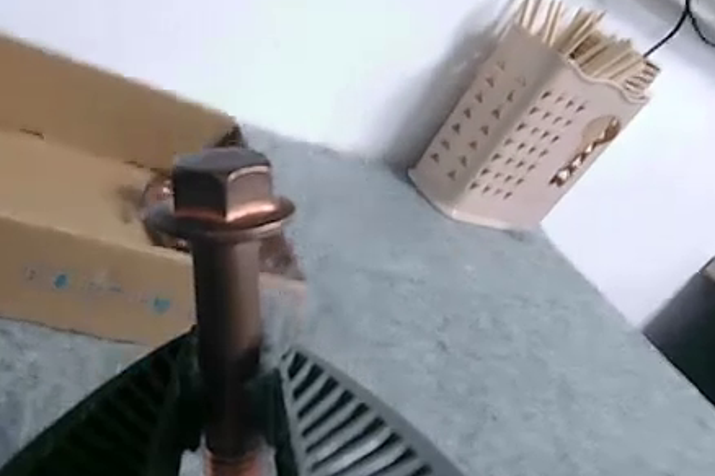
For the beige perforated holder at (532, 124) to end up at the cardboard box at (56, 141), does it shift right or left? left
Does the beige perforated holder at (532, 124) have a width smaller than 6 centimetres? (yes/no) no
